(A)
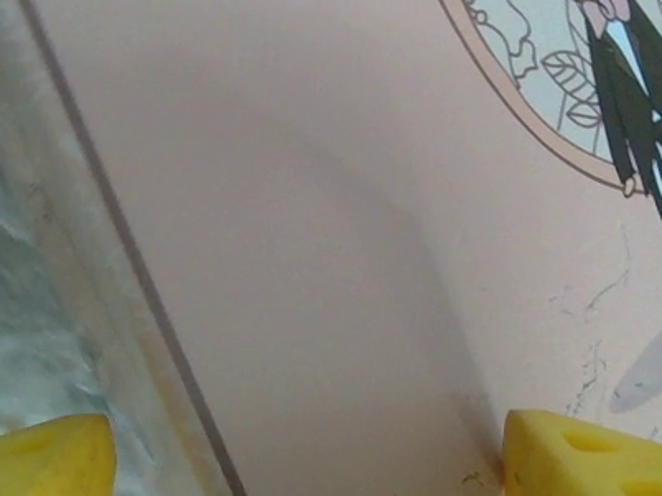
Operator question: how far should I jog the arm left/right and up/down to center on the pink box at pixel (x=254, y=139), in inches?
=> 0.3 inches left / 1.7 inches up
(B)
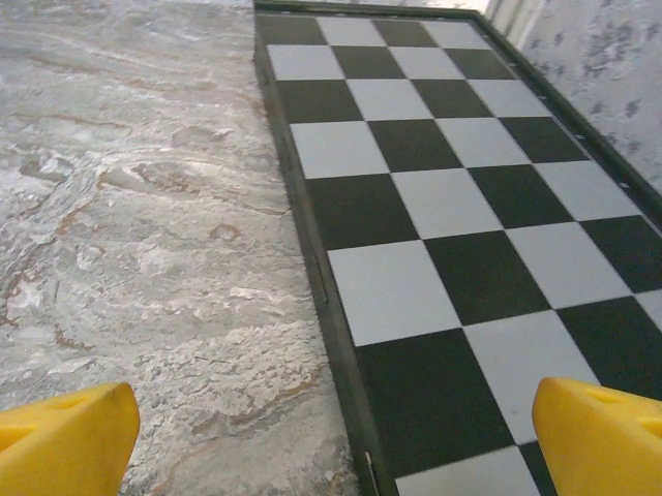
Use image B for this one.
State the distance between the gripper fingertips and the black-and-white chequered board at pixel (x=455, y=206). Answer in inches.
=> 4.5 inches
